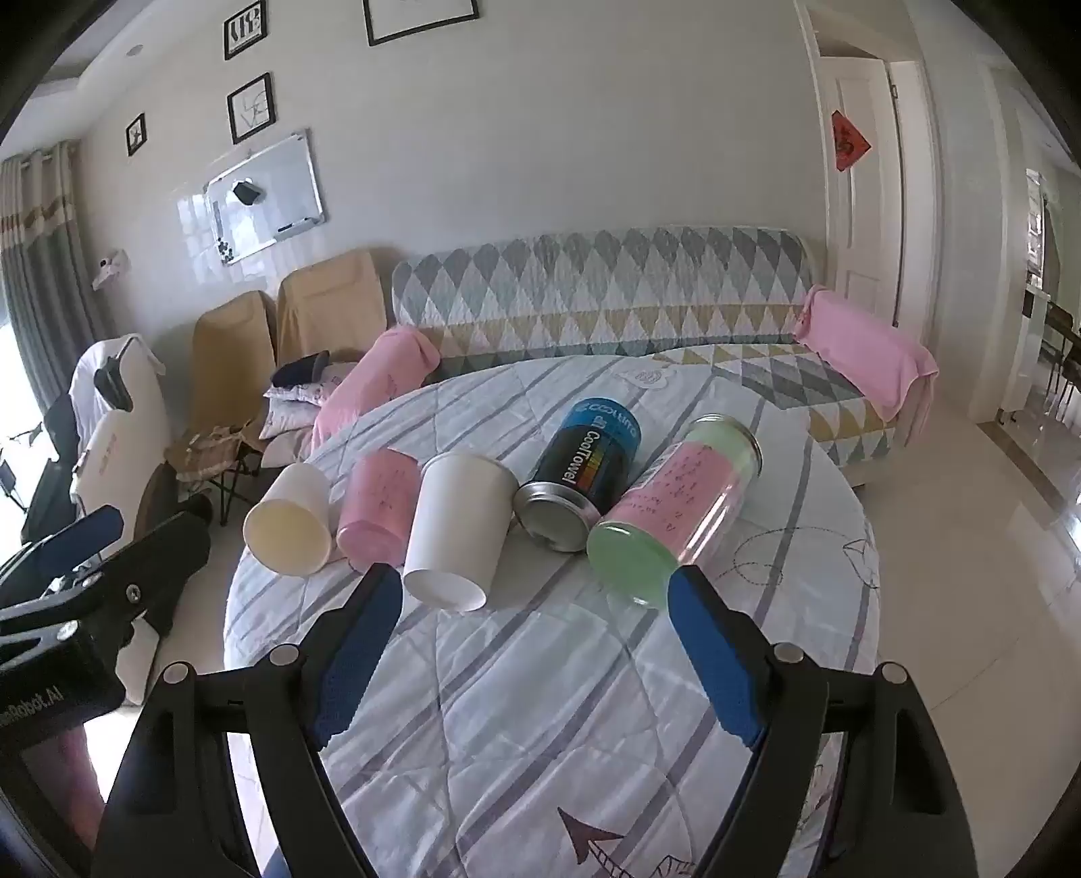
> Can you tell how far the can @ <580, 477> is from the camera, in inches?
10.1 in.
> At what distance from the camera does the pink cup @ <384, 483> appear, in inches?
11.3 in.
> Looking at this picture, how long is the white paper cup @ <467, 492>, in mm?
103 mm.
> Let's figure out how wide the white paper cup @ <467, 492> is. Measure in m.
0.057 m.
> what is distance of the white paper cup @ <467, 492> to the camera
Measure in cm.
26.0 cm.
